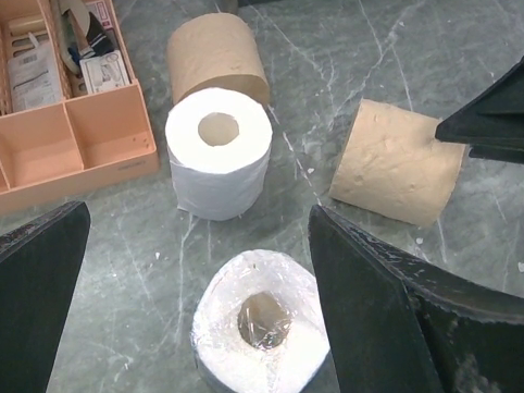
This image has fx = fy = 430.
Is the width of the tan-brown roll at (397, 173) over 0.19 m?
No.
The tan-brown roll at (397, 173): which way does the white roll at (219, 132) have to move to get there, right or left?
Right.
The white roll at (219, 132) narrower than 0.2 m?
Yes.
